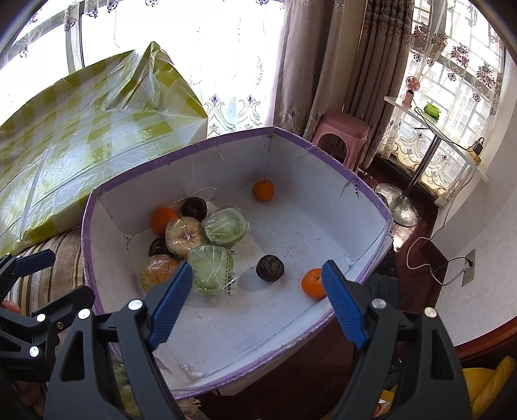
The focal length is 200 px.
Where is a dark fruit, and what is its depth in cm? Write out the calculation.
Location: (270, 267)
Opposite edges: (260, 259), (279, 278)
Apparent size = sqrt((279 - 260)^2 + (278 - 259)^2) = 27 px
Real size: about 3.6 cm
Depth = focal length * real size / apparent size = 200 * 3.6 / 27 = 26.7 cm
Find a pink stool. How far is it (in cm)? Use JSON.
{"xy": [342, 124], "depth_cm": 96.4}
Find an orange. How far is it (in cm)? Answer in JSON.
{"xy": [311, 282], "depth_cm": 23.6}
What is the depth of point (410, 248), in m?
1.009
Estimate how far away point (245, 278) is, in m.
0.262
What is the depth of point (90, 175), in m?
0.212
